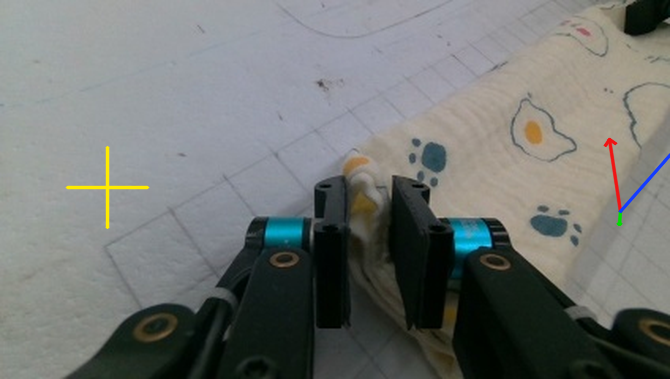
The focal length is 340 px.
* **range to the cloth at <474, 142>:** 5.3 inches
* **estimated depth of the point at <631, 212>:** 6.2 inches
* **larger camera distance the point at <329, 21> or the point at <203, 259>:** The point at <329, 21>
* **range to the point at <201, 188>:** 4.4 inches
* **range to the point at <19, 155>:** 4.0 inches
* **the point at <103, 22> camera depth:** 5.4 inches
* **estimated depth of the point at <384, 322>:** 4.0 inches
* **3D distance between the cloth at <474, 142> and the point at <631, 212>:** 3.5 inches
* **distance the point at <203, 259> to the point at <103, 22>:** 4.3 inches
